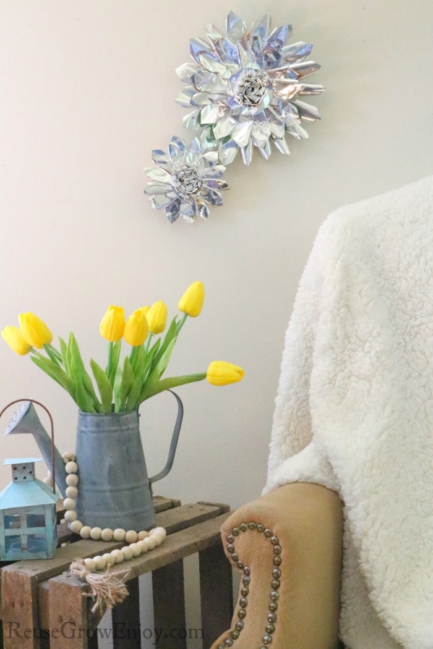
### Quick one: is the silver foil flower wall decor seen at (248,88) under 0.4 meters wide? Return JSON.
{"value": true}

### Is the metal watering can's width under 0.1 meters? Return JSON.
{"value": false}

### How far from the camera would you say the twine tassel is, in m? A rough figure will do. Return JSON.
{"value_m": 1.2}

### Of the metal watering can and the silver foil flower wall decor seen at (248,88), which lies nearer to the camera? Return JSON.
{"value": "metal watering can"}

